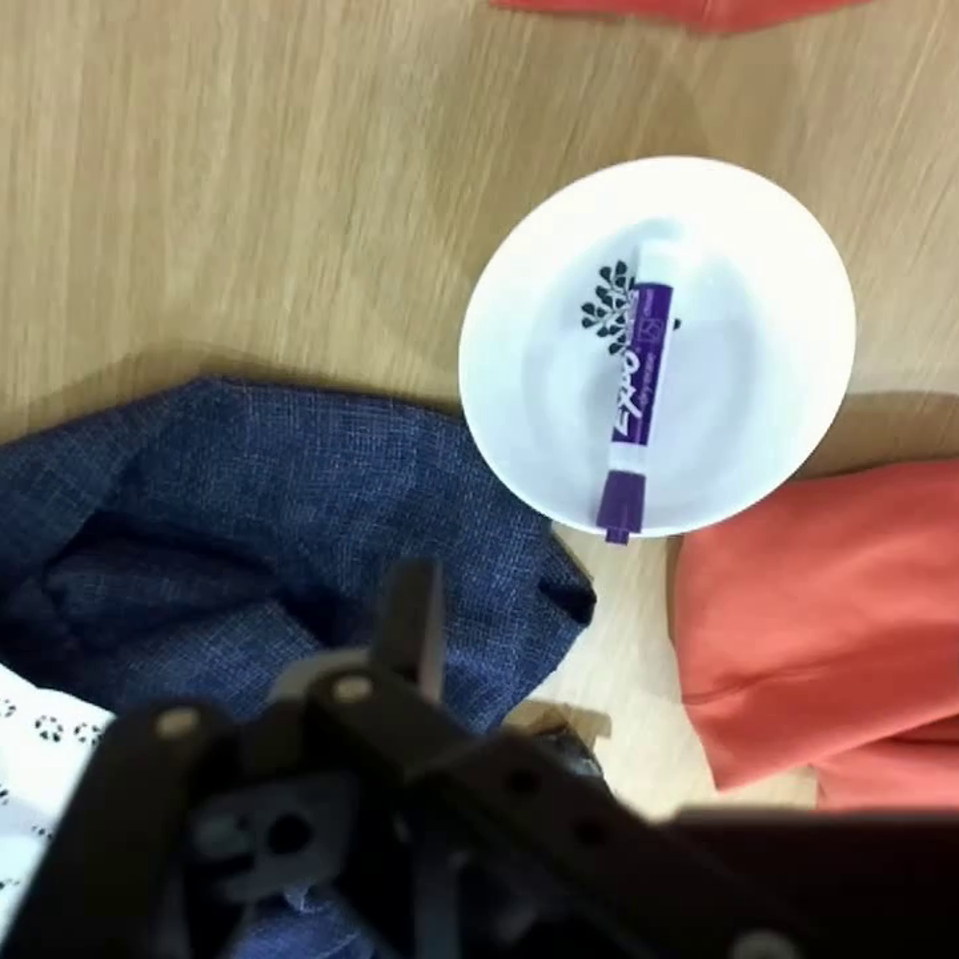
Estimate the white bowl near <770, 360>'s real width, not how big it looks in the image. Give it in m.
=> About 0.145 m.
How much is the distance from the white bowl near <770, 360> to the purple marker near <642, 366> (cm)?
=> About 6.1 cm, straight-line.
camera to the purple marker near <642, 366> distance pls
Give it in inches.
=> About 14.4 in.
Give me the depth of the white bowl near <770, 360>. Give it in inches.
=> The white bowl near <770, 360> sits about 15.5 in away.
